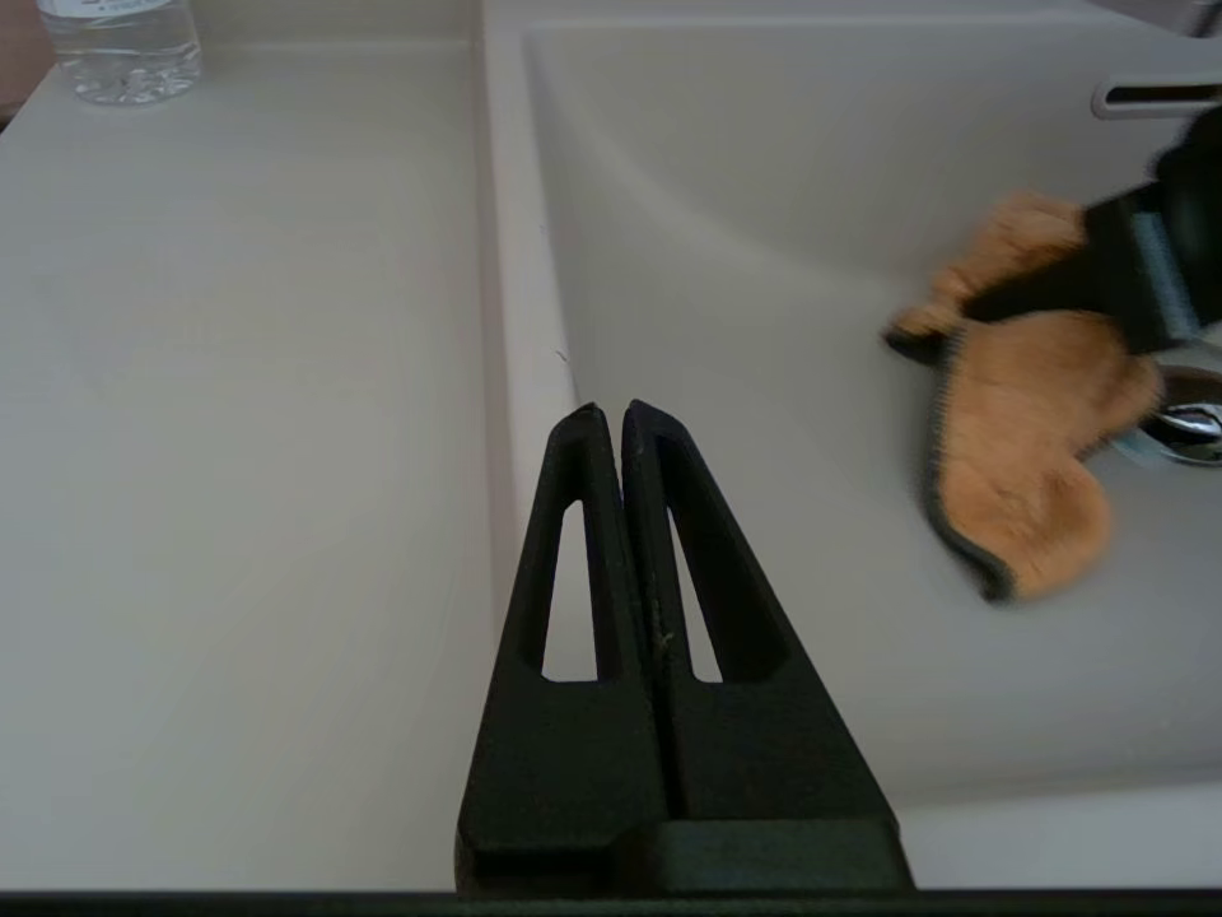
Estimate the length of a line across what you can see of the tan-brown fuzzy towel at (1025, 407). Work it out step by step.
Physical span ≈ 13.4 cm
Edge pixels: (955, 263), (1098, 557)
Span in the image = √((1098 - 955)² + (557 - 263)²) = 327 px
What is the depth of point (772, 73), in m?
0.358
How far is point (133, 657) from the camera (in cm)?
22.5
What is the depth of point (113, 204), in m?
0.360
